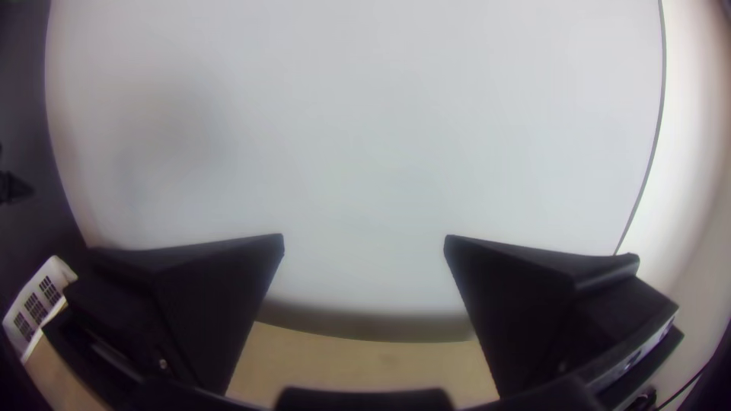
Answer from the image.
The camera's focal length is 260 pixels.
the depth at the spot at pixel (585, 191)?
39.0 centimetres

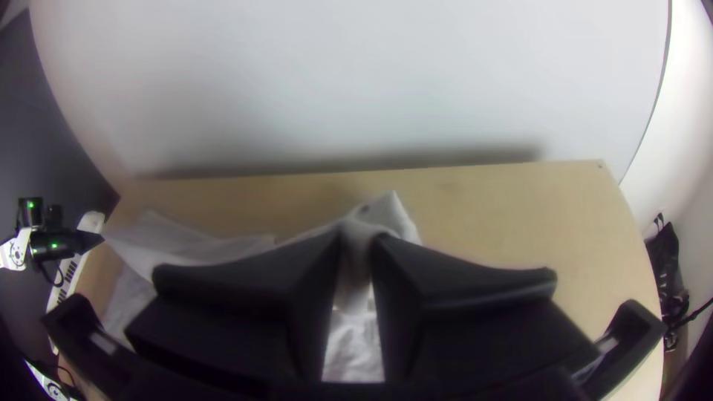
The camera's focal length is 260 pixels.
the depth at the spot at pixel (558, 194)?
28.0 centimetres

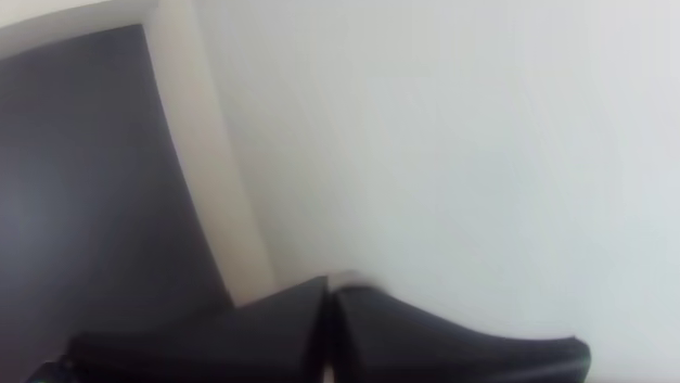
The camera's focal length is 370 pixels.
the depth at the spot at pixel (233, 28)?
101.5 centimetres

